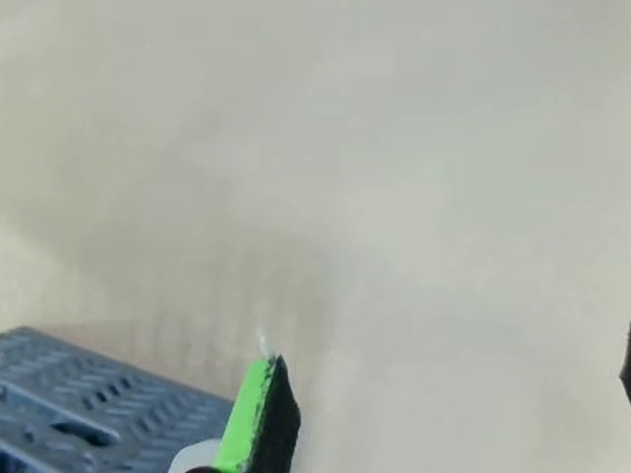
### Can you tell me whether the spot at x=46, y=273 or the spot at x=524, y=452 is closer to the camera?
That would be the spot at x=524, y=452.

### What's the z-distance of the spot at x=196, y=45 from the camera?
Maybe 308 millimetres.

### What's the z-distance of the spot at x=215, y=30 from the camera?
I'd say 304 millimetres.

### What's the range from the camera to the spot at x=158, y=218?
Around 326 millimetres.

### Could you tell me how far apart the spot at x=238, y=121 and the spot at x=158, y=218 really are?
roughly 70 millimetres

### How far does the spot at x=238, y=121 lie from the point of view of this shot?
Around 306 millimetres.

